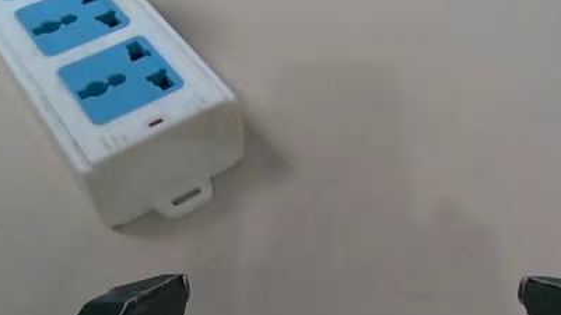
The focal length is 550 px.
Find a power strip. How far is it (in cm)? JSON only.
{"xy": [140, 116], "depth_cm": 18.3}
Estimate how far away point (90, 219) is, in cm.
20.3
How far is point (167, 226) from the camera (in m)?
0.202
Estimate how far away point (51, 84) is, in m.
0.191
